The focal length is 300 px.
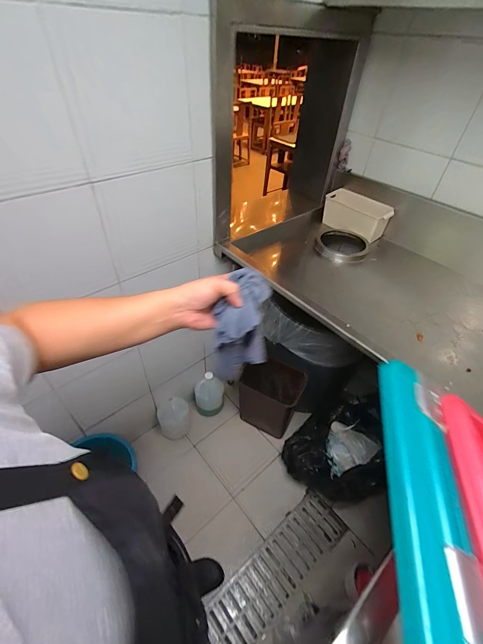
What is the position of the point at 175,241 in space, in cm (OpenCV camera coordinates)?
(-22.3, -27.2, 100.8)

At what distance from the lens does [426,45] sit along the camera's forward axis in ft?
3.211

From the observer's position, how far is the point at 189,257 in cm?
111.0

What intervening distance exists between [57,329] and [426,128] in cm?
139.3

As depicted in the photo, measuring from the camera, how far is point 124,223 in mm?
866

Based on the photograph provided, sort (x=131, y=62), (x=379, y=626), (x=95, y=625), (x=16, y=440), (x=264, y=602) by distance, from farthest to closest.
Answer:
(x=264, y=602)
(x=131, y=62)
(x=379, y=626)
(x=16, y=440)
(x=95, y=625)

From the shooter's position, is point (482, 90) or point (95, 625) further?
point (482, 90)

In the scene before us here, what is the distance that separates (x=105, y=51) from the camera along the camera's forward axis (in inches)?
28.90

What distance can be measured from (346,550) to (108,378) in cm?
119.3

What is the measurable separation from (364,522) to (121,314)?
145.8 centimetres

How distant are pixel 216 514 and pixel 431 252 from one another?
1.488 meters

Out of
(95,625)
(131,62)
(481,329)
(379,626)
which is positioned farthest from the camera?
(481,329)

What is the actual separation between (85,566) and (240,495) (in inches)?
52.73

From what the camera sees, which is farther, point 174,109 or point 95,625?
point 174,109

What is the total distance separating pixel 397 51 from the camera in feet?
3.388

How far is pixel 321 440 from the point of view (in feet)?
4.790

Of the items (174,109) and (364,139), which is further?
(364,139)

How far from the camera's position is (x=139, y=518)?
0.974 feet

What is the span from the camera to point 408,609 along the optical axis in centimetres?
30.4

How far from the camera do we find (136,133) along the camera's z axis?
1046 mm

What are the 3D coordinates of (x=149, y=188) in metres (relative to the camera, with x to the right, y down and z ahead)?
(-0.254, -0.368, 0.831)

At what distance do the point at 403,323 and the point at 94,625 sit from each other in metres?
0.999

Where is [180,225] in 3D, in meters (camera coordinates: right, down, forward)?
(-0.197, -0.313, 0.976)
